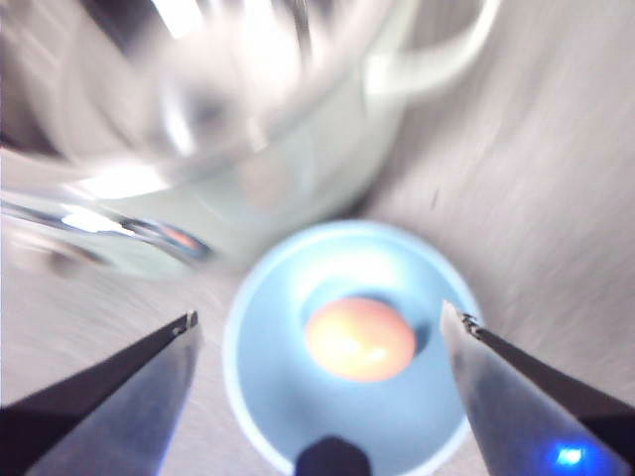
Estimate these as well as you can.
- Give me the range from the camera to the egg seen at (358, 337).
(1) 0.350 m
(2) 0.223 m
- 2
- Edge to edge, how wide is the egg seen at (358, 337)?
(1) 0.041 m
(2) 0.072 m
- 1
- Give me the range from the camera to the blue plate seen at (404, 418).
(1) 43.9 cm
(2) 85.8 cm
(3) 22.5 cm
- 3
